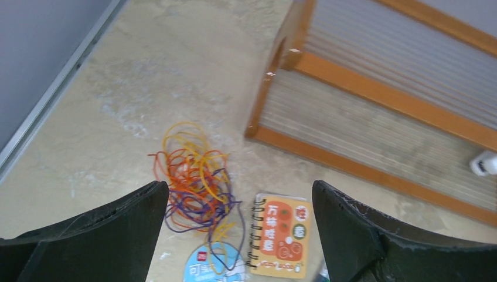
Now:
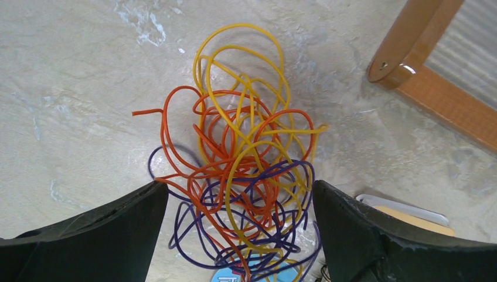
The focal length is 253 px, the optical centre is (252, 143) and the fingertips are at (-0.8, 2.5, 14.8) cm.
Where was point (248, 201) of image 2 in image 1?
[200, 207]
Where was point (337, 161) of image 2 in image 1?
[242, 179]
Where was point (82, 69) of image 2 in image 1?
[103, 154]
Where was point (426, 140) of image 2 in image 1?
[281, 161]
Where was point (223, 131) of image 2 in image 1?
[180, 170]
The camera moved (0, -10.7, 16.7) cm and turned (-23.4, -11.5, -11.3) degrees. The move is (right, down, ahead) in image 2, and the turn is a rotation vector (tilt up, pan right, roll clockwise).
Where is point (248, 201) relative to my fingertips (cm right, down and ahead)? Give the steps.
Same point in image 1: (200, 207)
Lens distortion: small
With the camera's turn undone = (200, 207) rotated by (23.4, 11.5, 11.3) degrees = (251, 96)
Parallax in y = 96 - 201 = -105 px
Pixels from centre = 96 - 143 = -47 px
Depth = (focal length * move down - pixels from centre * move ahead) / parallax = (253 * (-10.7) - (-47) * 16.7) / (-105) = (-2707.1 - (-784.9)) / (-105) = -1922.2 / (-105) = 18.3 cm
Right of the camera = (x - centre x) * depth / focal length = (248 - 252) * 18.3 / 253 = -0.3 cm
Down from the camera = (y - centre y) * depth / focal length = (201 - 143) * 18.3 / 253 = 4.2 cm
From the fingertips = (right, down, depth) - fingertips = (-0.3, 4.2, 18.3) - (-0.8, 2.5, 14.8) = (0.5, 1.7, 3.5) cm
Between the fingers? no
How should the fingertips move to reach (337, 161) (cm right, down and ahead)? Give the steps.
Same point in image 1: (242, 179)
Lens distortion: small
With the camera's turn undone = (242, 179) rotated by (23.4, 11.5, 11.3) degrees = (297, 76)
Parallax in y = 76 - 161 = -85 px
Pixels from centre = 76 - 143 = -67 px
Depth = (focal length * move down - pixels from centre * move ahead) / parallax = (253 * (-10.7) - (-67) * 16.7) / (-85) = (-2707.1 - (-1118.9)) / (-85) = -1588.2 / (-85) = 18.7 cm
Right of the camera = (x - centre x) * depth / focal length = (337 - 252) * 18.7 / 253 = 6.3 cm
Down from the camera = (y - centre y) * depth / focal length = (161 - 143) * 18.7 / 253 = 1.3 cm
From the fingertips = (right, down, depth) - fingertips = (6.3, 1.3, 18.7) - (-0.8, 2.5, 14.8) = (7.1, -1.2, 3.9) cm
Between the fingers? no
